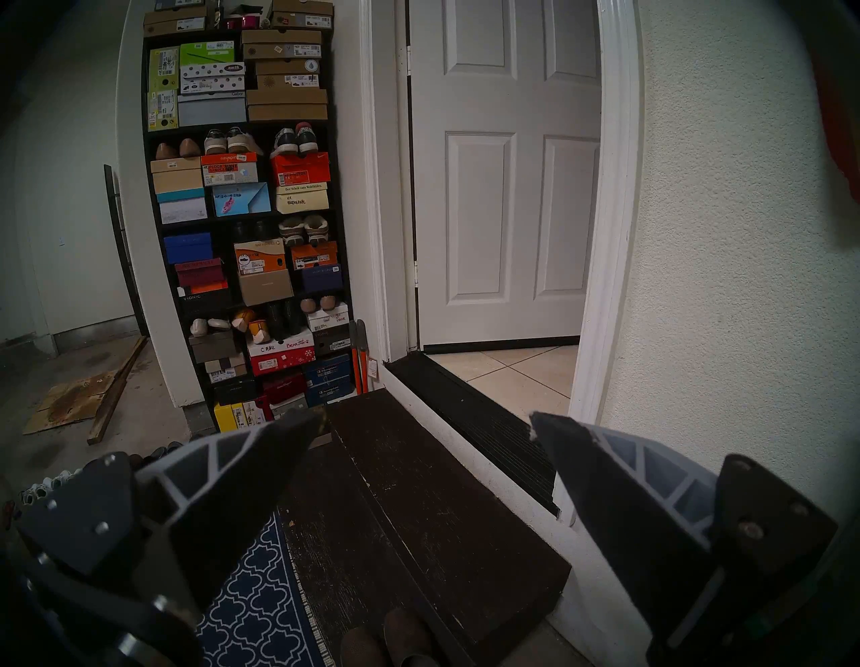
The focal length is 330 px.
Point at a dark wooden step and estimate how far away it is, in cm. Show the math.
Pixel: (392, 529)
Opposite edges: (323, 631), (472, 475)
Size in pixels = √((472 - 323)² + (631 - 475)²) = 216 px
Physical size ≈ 55.4 cm
Depth = focal length × physical size / size in pixels = 330 × 55.4 / 216 = 84.6 cm
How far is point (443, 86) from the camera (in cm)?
98.6
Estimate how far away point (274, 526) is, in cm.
112.0
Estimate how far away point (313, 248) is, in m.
1.364
